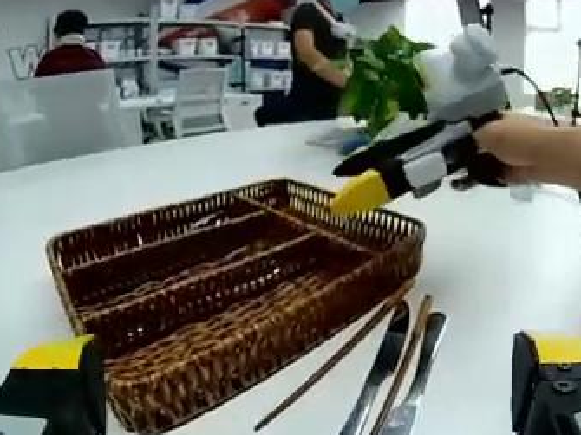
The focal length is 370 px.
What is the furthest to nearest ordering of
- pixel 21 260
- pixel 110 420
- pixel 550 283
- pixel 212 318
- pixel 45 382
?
pixel 21 260 > pixel 550 283 > pixel 212 318 > pixel 110 420 > pixel 45 382

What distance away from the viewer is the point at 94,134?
1011 millimetres

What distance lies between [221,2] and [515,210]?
4887 millimetres

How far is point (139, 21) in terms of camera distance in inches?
149.15

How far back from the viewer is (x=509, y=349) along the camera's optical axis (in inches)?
10.26

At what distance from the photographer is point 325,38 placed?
152.0 centimetres

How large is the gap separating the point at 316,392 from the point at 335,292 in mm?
81

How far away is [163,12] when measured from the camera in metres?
3.927

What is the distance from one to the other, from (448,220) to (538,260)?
0.524ft

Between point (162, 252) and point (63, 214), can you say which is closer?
point (162, 252)

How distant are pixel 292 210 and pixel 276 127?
0.865 metres

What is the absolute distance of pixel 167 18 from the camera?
397.0 centimetres

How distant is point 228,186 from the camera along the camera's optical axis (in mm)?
674

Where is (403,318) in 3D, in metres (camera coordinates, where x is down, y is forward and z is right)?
(0.093, 0.316, 0.102)

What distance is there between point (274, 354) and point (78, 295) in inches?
7.62

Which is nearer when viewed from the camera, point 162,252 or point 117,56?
point 162,252

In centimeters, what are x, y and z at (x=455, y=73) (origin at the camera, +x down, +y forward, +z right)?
(-11.5, 26.0, 13.4)

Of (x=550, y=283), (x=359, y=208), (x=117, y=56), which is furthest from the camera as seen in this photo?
(x=117, y=56)

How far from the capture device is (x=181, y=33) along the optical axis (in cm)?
412.9

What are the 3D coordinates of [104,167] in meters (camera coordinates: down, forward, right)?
(-0.116, 0.816, -0.458)

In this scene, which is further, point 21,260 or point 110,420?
point 21,260

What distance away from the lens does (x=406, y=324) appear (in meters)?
0.306

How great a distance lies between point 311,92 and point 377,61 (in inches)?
36.21
